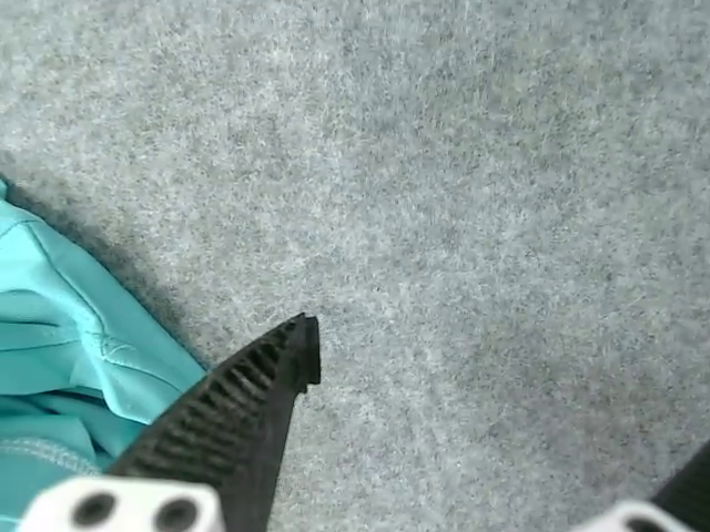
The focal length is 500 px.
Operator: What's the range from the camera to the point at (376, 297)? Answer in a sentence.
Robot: The depth of the point at (376, 297) is 0.190 m.
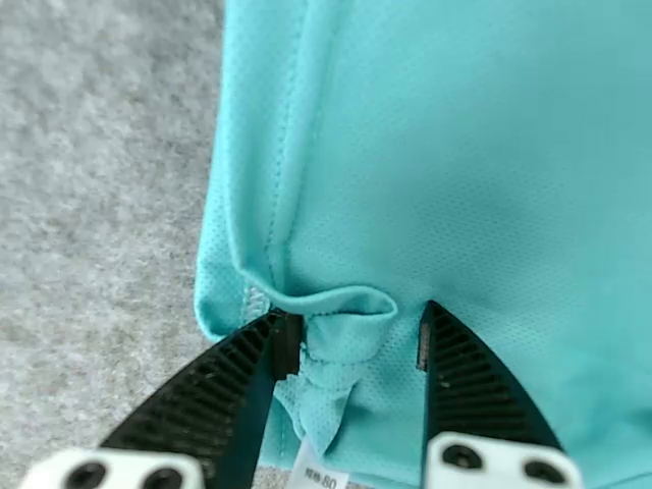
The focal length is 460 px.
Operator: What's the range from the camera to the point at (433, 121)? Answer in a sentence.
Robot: The depth of the point at (433, 121) is 0.095 m.
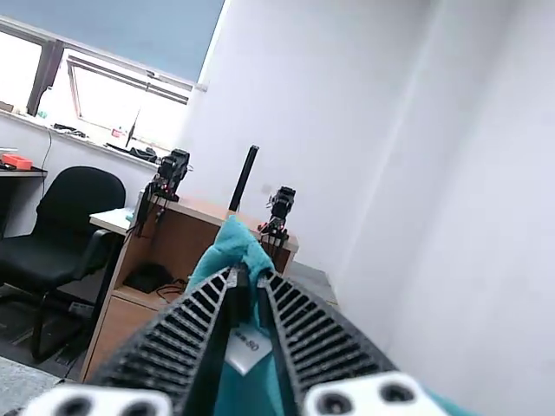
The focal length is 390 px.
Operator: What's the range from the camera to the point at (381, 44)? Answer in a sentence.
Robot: The depth of the point at (381, 44) is 1.848 m.
